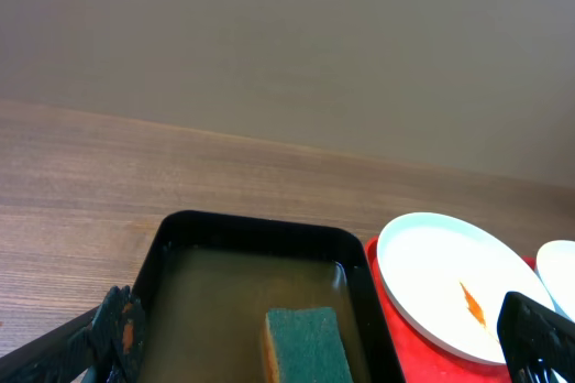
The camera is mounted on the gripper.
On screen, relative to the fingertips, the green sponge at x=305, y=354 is lower.
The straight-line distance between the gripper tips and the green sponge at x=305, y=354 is 0.169 metres.
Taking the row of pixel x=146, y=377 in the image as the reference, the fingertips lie above it.
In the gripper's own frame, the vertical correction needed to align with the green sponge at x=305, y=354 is 0.138 metres down.
